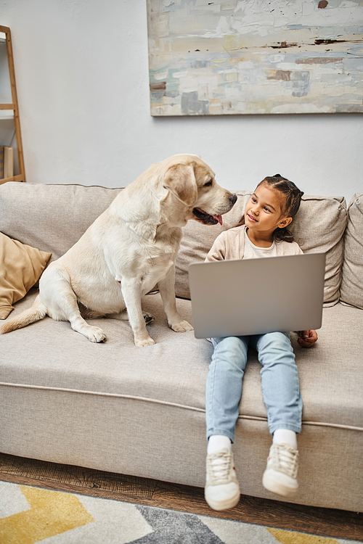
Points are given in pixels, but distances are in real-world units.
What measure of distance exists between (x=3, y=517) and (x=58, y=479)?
228 millimetres

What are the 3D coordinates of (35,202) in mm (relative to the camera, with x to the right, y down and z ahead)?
(-746, -357, 2109)

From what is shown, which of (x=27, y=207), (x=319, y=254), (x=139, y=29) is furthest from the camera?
(x=139, y=29)

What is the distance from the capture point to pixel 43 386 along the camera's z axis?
1.43m

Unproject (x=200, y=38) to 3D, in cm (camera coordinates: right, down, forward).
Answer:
(11, -135, 239)

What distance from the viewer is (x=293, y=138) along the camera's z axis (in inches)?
96.8

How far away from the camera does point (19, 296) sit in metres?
1.97

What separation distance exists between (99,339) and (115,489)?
537 mm

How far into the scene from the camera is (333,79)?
2275 mm

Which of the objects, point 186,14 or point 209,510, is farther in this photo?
point 186,14

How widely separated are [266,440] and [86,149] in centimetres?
226

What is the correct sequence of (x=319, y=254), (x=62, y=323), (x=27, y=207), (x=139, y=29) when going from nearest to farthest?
(x=319, y=254), (x=62, y=323), (x=27, y=207), (x=139, y=29)

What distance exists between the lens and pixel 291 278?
1.24 meters

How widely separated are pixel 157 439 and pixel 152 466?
0.36 feet

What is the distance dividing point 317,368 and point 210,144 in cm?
168

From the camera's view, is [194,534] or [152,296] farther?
[152,296]

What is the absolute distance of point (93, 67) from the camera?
2.67 m

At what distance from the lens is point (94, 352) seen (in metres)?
1.51

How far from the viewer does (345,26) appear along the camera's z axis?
2188 millimetres

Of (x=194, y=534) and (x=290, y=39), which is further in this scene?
(x=290, y=39)

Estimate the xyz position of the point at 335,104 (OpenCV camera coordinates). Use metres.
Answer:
(0.86, -0.94, 2.31)

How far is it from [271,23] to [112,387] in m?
2.10

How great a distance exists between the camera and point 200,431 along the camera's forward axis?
1313 mm
